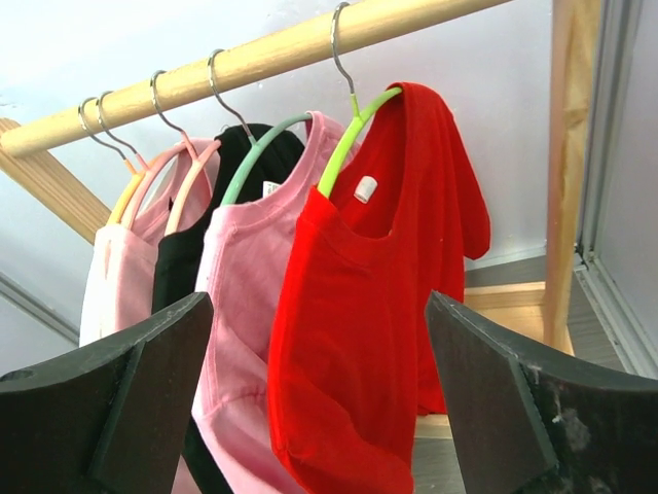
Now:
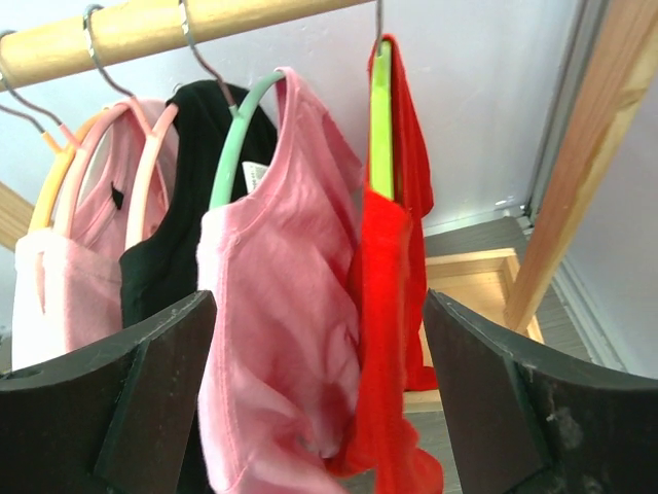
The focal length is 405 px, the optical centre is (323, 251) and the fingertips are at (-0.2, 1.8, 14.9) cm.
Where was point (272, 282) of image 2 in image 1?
[271, 273]
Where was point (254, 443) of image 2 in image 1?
[229, 389]
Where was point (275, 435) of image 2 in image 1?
[250, 393]
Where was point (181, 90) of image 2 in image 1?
[227, 130]
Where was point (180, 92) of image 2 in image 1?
[226, 131]
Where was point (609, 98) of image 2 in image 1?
[560, 119]
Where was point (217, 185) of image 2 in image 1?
[227, 192]
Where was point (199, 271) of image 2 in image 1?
[204, 249]
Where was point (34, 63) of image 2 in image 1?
[120, 110]
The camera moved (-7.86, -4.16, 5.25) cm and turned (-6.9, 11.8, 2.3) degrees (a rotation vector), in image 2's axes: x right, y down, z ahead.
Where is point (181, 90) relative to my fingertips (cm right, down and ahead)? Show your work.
Match in image 1: (227, 130)
Lens distortion: small
Corrected for the turn = (227, 130) rotated by (6.9, -11.8, -2.3) degrees = (119, 69)
Disparity in x = 119 − 181 = -62 px
Pixels from centre = 119 − 323 = -204 px
Depth = (focal length × move right − pixels from centre × move ahead) / disparity = (405 × (-7.86) − (-204) × 5.25) / (-62) = (-3183.3 − (-1071)) / (-62) = -2112.3 / (-62) = 34.1 cm
Right of the camera ≈ -12.0 cm
Down from the camera ≈ -13.7 cm
From the fingertips = (right, down, depth) − fingertips = (-12.0, -13.7, 34.1) − (-0.2, 1.8, 14.9) = (-11.8, -15.5, 19.2) cm
Between the fingers? no
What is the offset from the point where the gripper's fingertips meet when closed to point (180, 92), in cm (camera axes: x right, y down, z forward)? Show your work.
Match in image 1: (226, 131)
Lens distortion: small
Corrected for the turn = (226, 131) rotated by (6.9, -11.8, -2.3) degrees = (118, 70)
Disparity in x = 118 − 180 = -62 px
Pixels from centre = 118 − 323 = -205 px
Depth = (focal length × move right − pixels from centre × move ahead) / disparity = (405 × (-7.86) − (-205) × 5.25) / (-62) = (-3183.3 − (-1076.25)) / (-62) = -2107.05 / (-62) = 34.0 cm
Right of the camera ≈ -12.1 cm
Down from the camera ≈ -13.5 cm
From the fingertips = (right, down, depth) − fingertips = (-12.1, -13.5, 34.0) − (-0.2, 1.8, 14.9) = (-11.9, -15.3, 19.1) cm
Between the fingers? no
